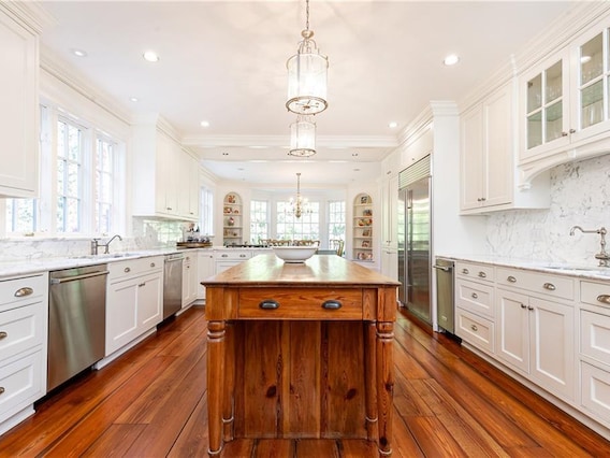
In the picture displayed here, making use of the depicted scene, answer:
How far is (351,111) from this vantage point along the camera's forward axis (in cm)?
385

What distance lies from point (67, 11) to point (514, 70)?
362cm

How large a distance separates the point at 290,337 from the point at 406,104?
3140 mm

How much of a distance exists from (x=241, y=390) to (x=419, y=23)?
2769 millimetres

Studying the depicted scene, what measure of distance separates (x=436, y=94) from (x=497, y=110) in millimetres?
681

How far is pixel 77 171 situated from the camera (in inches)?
126

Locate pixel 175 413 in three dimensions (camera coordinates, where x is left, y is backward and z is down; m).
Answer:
(0.82, -1.96, 1.17)

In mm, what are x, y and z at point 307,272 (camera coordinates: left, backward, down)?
(-14, -1812, 254)

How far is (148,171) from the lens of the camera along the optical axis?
401 cm

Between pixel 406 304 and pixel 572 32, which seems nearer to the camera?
pixel 572 32

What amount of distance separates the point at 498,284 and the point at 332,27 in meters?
2.45

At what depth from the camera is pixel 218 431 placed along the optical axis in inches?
59.9

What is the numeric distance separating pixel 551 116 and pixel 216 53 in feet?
9.14

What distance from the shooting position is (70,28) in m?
2.31

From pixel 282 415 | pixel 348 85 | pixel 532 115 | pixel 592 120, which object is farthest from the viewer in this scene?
pixel 348 85

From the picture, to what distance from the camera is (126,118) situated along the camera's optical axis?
3842 millimetres

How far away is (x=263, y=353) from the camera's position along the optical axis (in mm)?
1760

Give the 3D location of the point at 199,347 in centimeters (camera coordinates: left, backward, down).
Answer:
(107, -312, 120)

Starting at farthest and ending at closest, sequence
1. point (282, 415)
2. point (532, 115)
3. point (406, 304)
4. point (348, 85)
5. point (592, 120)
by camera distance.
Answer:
point (406, 304) > point (348, 85) > point (532, 115) > point (592, 120) > point (282, 415)

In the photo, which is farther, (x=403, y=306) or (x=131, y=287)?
(x=403, y=306)

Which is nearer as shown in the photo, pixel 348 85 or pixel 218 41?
pixel 218 41

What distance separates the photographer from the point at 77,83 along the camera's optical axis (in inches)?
117

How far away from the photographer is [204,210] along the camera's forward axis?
7721 mm
